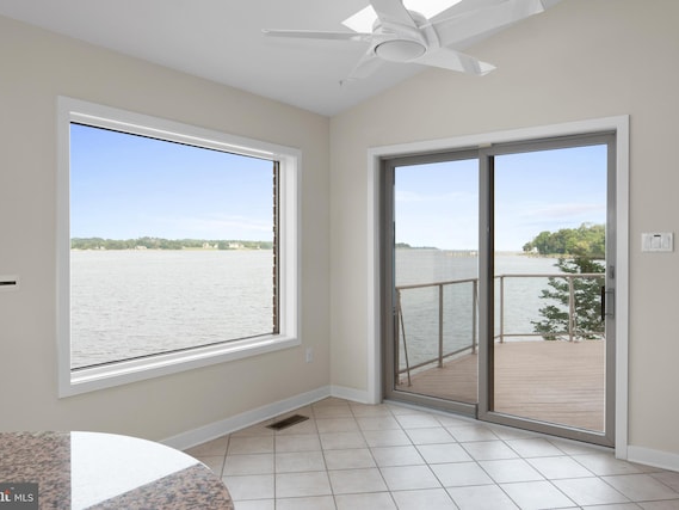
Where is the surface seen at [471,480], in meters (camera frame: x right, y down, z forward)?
(0.77, 1.32, 2.93)

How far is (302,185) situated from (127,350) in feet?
6.41

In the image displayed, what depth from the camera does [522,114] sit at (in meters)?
3.61

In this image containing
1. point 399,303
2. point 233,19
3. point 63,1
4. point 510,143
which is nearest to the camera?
point 63,1

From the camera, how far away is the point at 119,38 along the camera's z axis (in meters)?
2.89

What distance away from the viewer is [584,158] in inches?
137

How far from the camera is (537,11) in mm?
1885

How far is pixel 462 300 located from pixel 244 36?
254 centimetres

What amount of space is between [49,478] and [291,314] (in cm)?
345

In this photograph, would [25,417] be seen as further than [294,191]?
No

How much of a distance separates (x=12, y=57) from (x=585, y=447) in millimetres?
4143

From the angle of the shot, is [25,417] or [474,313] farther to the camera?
[474,313]

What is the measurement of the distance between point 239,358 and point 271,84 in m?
2.10

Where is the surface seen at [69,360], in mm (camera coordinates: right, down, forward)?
(-1506, 587, 2792)

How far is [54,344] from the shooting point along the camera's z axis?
8.97 feet

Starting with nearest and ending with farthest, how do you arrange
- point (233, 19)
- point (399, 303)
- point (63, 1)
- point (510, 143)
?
point (63, 1), point (233, 19), point (510, 143), point (399, 303)

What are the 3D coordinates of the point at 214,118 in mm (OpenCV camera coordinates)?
(-902, -979, 3602)

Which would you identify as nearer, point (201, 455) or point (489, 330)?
point (201, 455)

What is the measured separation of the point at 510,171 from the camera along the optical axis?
3.82 metres

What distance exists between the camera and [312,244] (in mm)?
4444

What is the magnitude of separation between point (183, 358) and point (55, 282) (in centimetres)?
103

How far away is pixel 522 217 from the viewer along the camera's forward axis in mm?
3774

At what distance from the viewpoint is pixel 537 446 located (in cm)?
342
